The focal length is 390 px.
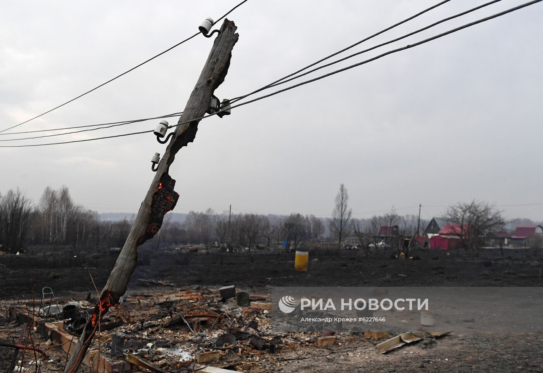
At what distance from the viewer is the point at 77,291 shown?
45.3ft

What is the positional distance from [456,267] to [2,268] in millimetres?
22282

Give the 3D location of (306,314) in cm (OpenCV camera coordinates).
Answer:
(92, 333, 1003)

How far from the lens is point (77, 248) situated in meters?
28.7

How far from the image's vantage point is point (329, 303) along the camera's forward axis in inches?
472

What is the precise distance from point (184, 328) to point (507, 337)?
6760 mm

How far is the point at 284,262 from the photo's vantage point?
23828mm

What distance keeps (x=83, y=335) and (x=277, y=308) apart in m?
7.69

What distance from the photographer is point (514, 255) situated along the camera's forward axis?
2973 centimetres

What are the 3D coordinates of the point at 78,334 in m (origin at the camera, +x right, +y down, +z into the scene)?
(-3.67, 2.82, 7.35)

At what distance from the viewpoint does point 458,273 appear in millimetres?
18109

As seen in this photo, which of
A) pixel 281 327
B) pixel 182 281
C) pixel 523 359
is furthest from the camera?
pixel 182 281

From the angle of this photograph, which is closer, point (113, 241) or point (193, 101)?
point (193, 101)

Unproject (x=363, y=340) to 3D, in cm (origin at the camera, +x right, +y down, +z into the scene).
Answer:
(195, 328, 820)

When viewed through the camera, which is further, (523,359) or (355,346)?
(355,346)

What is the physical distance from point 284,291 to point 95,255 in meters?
14.8

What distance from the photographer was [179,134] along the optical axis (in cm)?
416

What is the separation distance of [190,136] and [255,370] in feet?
14.3

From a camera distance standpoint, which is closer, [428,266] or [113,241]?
[428,266]

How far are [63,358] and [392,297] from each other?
32.6 ft

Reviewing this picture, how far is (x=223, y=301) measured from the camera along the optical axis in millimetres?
12172

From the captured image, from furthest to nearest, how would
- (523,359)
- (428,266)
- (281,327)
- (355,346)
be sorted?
(428,266) > (281,327) > (355,346) > (523,359)

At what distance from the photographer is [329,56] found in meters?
3.91
